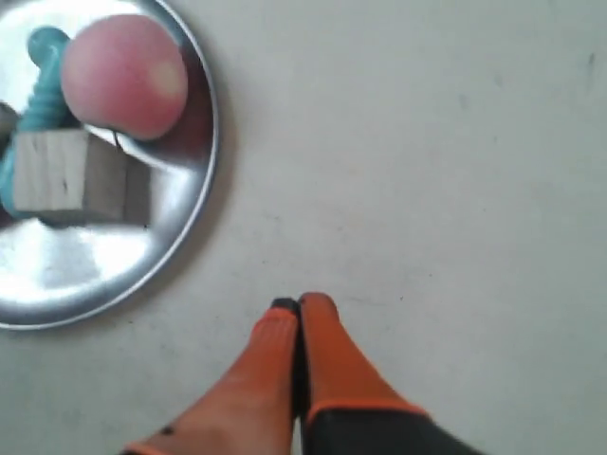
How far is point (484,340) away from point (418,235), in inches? 3.0 inches
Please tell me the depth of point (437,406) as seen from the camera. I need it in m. 0.290 meters
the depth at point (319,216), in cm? 32.5 centimeters
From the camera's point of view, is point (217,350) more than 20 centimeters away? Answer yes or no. yes
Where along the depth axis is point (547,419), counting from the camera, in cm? 27.9 centimeters
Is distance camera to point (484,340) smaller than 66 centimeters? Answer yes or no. yes
